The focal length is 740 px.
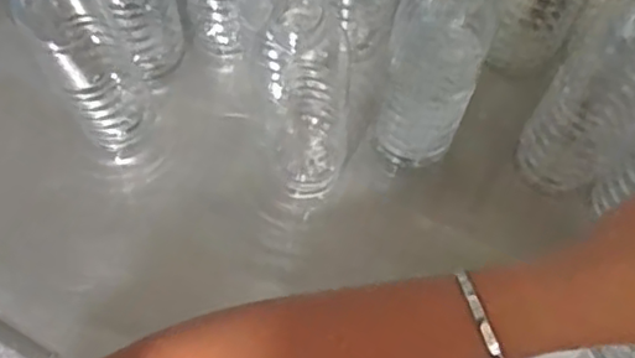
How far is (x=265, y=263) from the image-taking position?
574 millimetres

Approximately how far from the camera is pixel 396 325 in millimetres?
333

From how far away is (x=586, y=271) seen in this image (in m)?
0.330

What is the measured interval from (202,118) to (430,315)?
1.077 ft

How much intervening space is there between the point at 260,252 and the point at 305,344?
25.5 centimetres

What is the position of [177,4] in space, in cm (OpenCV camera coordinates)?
(-11.4, -14.0, 59.4)

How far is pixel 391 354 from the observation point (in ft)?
1.091

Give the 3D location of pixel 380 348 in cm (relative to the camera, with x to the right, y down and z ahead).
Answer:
(2.8, 7.7, 33.2)

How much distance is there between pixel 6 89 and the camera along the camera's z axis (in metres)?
0.593

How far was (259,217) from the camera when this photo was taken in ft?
1.902

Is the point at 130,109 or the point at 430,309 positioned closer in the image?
the point at 430,309

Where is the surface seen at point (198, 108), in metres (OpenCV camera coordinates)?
(-0.100, -0.058, 0.609)

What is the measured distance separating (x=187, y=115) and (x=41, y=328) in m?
0.206

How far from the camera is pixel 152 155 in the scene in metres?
0.595

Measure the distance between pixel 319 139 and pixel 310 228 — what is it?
70mm

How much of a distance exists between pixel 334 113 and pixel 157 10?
162mm

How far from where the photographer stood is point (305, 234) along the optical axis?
22.74 inches

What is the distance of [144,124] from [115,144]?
1.13 inches

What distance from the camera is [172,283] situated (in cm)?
55.8
